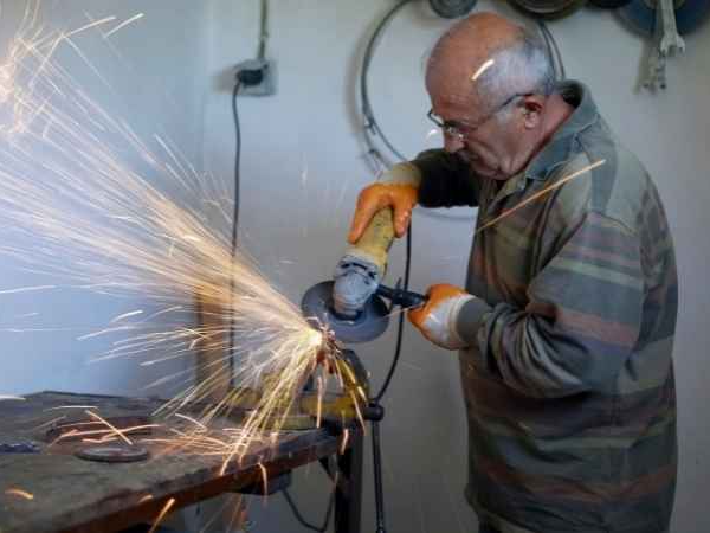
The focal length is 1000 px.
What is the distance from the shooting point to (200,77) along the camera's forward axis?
337 cm

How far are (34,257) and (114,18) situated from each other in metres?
0.77

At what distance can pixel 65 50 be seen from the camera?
265 cm

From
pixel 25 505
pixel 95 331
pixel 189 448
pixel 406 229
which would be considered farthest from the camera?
pixel 95 331

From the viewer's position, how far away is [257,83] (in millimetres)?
3303

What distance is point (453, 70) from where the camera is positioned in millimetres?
2005

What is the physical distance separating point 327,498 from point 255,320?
65 centimetres

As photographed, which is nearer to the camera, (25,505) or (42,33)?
(25,505)

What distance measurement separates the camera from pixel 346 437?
2059mm

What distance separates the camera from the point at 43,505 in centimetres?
137

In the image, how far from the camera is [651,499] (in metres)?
2.08

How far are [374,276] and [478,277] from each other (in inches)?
9.0

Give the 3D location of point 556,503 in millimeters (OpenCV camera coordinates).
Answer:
(401, 472, 2014)

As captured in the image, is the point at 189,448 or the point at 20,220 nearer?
the point at 189,448

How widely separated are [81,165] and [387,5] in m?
1.09

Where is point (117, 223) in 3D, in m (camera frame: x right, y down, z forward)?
(-0.70, -0.13, 2.93)

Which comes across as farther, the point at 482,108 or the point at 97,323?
the point at 97,323

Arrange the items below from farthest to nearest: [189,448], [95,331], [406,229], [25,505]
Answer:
[95,331]
[406,229]
[189,448]
[25,505]

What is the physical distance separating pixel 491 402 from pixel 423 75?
132 cm

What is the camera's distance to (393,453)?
10.7 ft

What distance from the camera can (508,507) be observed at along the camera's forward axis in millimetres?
2090

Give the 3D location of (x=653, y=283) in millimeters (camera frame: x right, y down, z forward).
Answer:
(584, 34, 1990)

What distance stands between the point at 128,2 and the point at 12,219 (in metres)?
0.84
